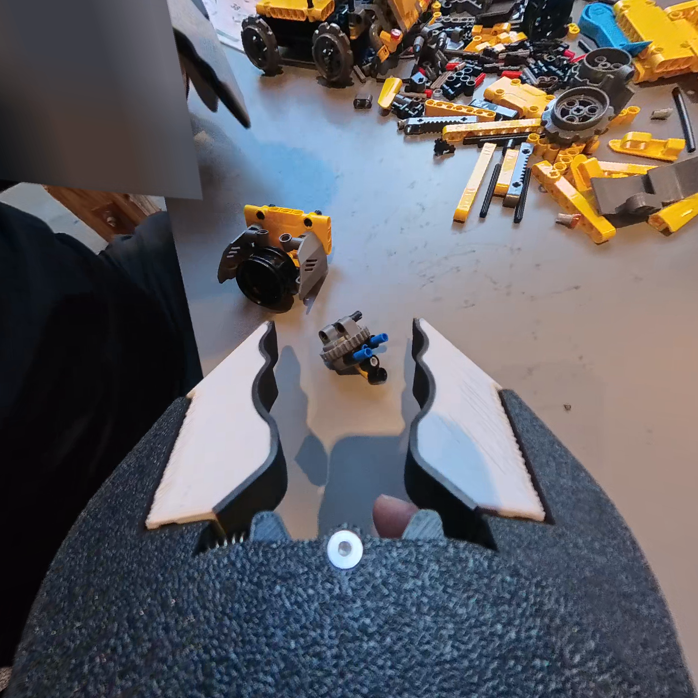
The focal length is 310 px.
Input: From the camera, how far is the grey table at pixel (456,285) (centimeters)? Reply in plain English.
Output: Close to 18.6 cm.
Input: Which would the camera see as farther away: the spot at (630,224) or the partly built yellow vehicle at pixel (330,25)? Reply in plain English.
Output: I'd go with the partly built yellow vehicle at pixel (330,25).
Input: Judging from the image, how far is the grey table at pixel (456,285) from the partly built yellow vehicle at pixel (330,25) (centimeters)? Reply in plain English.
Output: roughly 27.3 cm
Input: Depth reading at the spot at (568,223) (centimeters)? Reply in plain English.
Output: Looks like 19.0 cm.
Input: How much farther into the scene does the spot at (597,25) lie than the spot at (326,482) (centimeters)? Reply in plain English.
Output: 10.5 cm more distance.
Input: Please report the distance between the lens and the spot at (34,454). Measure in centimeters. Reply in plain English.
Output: Roughly 19.3 cm from the viewpoint.
